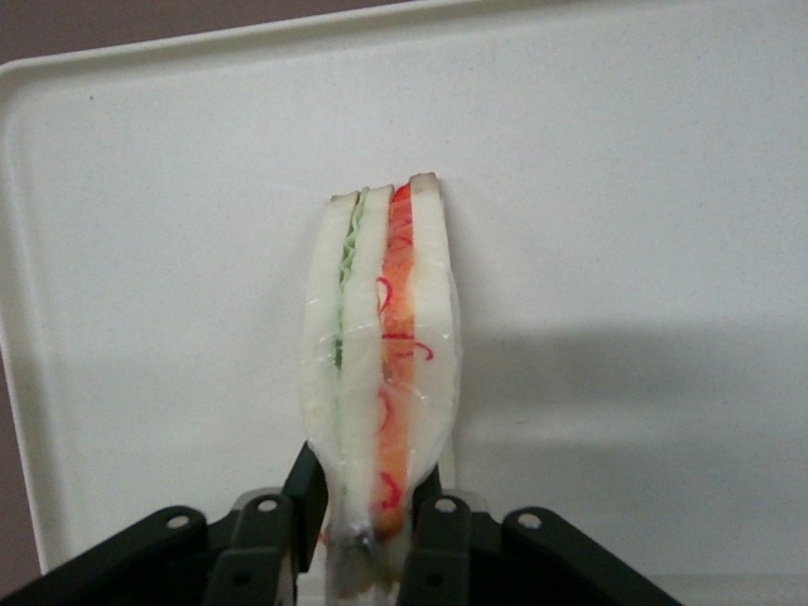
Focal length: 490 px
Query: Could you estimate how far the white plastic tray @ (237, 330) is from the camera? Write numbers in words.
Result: Twenty-two centimetres
